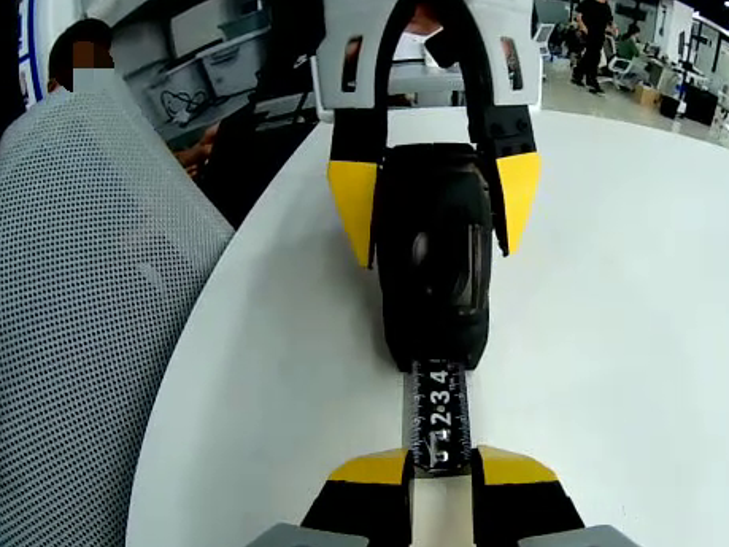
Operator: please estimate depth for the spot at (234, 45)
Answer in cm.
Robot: approximately 101.2 centimetres
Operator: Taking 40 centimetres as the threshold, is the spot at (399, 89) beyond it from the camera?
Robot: yep
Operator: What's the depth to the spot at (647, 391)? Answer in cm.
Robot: approximately 11.3 centimetres
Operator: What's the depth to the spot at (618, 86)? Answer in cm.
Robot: approximately 296.9 centimetres
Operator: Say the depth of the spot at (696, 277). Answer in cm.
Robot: approximately 15.1 centimetres
